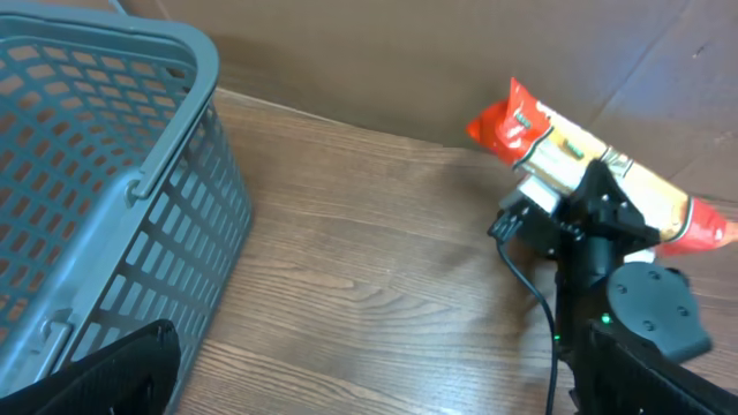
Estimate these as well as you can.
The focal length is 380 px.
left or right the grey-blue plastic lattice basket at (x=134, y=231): left
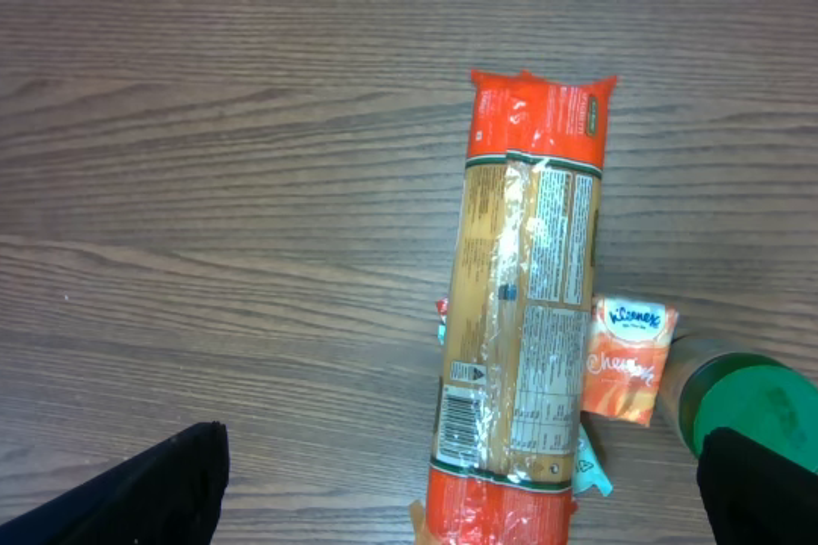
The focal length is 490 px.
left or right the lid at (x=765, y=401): right
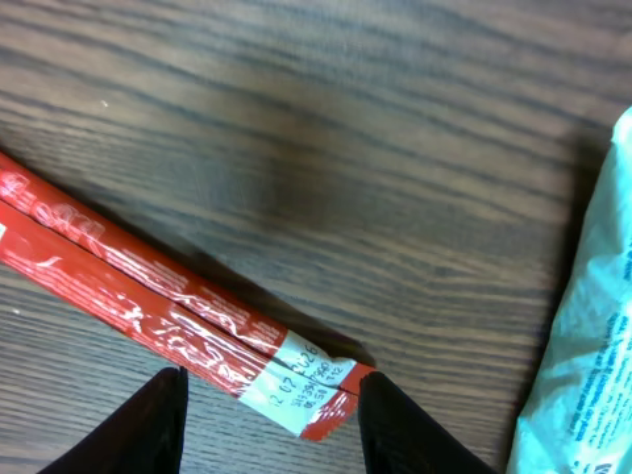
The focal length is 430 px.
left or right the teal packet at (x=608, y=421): right
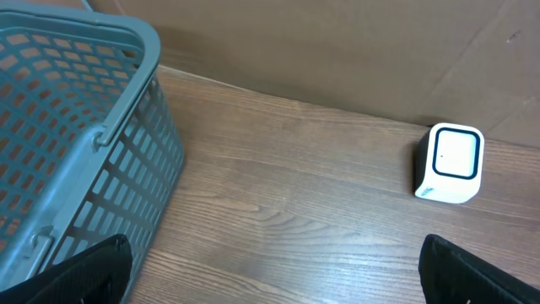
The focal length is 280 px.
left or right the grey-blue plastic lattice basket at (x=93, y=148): left
